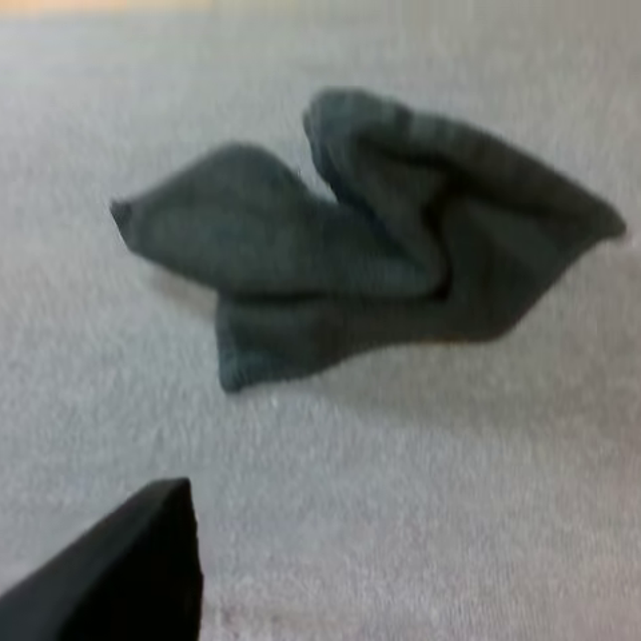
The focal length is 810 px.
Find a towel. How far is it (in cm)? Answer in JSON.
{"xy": [446, 230], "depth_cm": 43.5}
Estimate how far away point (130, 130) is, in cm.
57.7
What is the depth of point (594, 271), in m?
0.464
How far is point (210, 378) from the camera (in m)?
0.460
